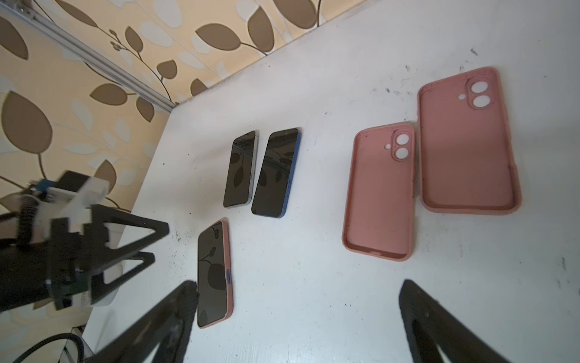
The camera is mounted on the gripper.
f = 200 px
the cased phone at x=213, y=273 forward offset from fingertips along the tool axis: 6.9 inches
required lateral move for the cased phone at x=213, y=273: left
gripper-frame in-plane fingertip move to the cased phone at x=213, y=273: left 5.4 inches, then down 7.9 inches
